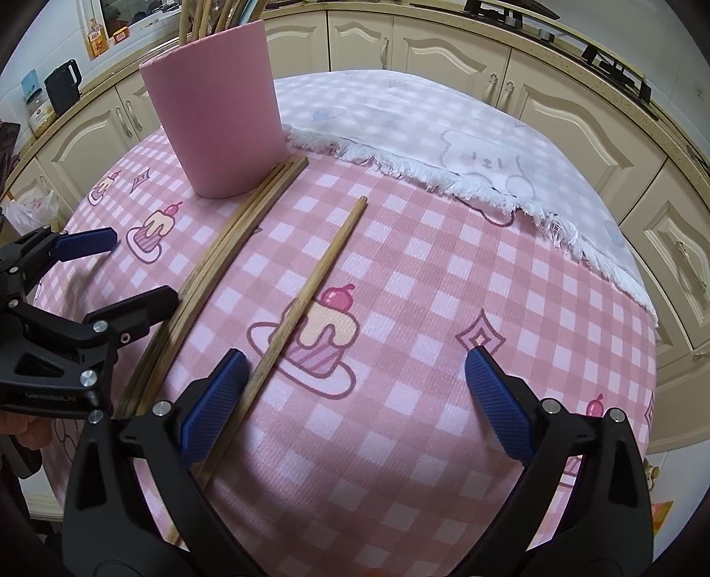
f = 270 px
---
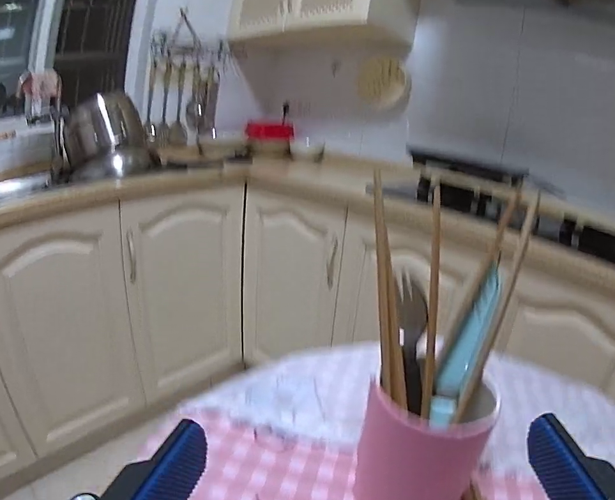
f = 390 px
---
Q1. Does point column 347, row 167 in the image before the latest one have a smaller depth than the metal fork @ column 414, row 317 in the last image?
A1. yes

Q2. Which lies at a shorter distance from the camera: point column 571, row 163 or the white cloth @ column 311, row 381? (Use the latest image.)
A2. the white cloth @ column 311, row 381

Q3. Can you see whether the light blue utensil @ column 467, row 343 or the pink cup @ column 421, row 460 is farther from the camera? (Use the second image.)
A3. the light blue utensil

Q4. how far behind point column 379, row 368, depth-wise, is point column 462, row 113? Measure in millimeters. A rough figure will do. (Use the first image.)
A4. 114 millimetres

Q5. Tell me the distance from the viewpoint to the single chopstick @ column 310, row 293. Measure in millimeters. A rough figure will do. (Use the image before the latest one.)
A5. 131 millimetres

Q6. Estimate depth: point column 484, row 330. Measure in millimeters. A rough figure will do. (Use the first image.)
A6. 119 millimetres

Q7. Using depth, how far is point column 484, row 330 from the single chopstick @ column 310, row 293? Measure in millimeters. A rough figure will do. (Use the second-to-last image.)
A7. 86 millimetres

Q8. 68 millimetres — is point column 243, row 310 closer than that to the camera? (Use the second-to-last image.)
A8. no

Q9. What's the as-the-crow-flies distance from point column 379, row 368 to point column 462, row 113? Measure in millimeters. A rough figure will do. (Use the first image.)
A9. 249 millimetres

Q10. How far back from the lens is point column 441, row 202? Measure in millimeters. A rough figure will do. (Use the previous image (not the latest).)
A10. 161 millimetres

